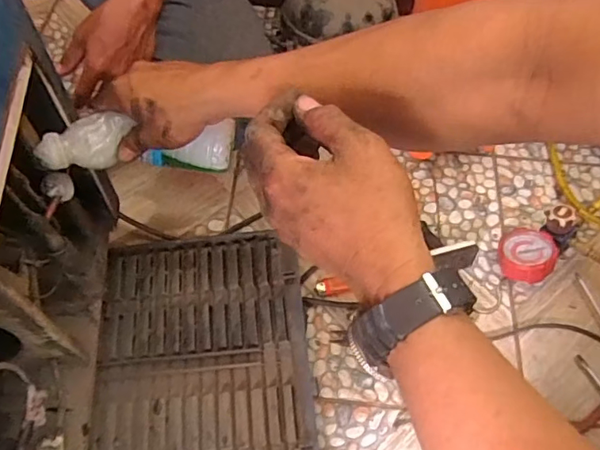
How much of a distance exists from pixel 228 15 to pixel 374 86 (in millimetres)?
329

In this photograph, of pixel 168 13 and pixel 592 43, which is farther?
pixel 168 13

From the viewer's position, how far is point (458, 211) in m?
0.77

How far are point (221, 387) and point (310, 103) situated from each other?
397mm

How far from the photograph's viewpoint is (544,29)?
30.9 cm

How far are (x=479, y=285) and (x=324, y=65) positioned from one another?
17.80 inches

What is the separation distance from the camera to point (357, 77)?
1.174 feet

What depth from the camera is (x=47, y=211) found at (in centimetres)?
48.1

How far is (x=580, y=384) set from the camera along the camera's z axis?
0.64m

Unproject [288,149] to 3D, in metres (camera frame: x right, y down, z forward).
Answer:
(-0.007, -0.044, 0.302)

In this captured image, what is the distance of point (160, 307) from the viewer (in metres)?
0.66

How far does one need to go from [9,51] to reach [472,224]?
2.006 feet

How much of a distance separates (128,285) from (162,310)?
57 millimetres

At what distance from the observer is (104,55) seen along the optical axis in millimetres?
581

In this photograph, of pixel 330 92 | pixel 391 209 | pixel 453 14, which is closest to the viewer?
pixel 391 209

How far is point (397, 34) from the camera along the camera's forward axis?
0.35 metres

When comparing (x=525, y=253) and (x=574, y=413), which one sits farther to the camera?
(x=525, y=253)

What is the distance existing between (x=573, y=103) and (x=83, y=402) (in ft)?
1.67

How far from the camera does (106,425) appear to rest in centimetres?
58.6

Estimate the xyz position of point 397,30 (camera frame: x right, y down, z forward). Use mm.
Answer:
(66, -131, 350)

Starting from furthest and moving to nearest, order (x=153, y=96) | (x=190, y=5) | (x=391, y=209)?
(x=190, y=5) → (x=153, y=96) → (x=391, y=209)

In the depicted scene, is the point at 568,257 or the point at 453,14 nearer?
the point at 453,14

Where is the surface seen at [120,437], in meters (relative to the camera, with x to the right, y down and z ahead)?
(-0.201, 0.238, 0.581)
